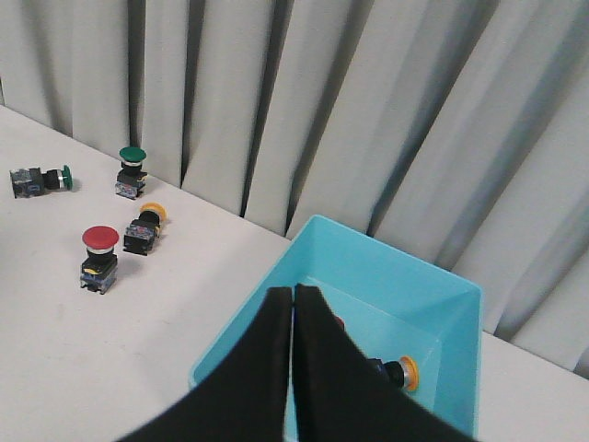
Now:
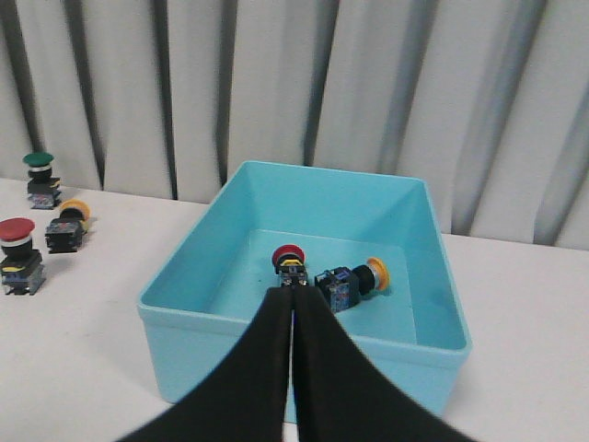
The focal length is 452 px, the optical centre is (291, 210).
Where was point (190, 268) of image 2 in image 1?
[241, 330]
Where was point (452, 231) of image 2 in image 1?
[495, 332]
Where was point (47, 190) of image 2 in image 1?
[134, 183]
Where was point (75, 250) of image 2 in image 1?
[145, 253]
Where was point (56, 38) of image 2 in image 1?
[177, 51]
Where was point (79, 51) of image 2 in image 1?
[194, 64]
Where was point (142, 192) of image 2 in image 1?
[214, 201]
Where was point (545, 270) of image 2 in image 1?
[573, 406]
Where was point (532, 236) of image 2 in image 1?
[575, 365]
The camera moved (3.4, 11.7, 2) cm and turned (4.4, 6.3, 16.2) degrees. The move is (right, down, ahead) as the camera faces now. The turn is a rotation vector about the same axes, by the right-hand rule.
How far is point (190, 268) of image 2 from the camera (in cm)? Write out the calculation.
Match in image 1: (241, 330)
Lens distortion: small
Without the rotation = (241, 330) rotated by (-4.4, -6.3, -16.2) degrees = (231, 386)
Shift in y = 386 − 268 = 118 px
Pixels from centre = 386 − 210 = 176 px
Depth = (focal length × move down − pixels from centre × move ahead) / shift = (452 × 11.7 − 176 × 2) / 118 = (5288.4 − 352) / 118 = 4936.4 / 118 = 41.8 cm
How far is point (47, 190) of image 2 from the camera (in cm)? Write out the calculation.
Match in image 1: (134, 183)
Lens distortion: small
Without the rotation = (134, 183) rotated by (-4.4, -6.3, -16.2) degrees = (80, 271)
Shift in y = 271 − 190 = 81 px
Pixels from centre = 271 − 210 = 61 px
Depth = (focal length × move down − pixels from centre × move ahead) / shift = (452 × 11.7 − 61 × 2) / 81 = (5288.4 − 122) / 81 = 5166.4 / 81 = 63.8 cm
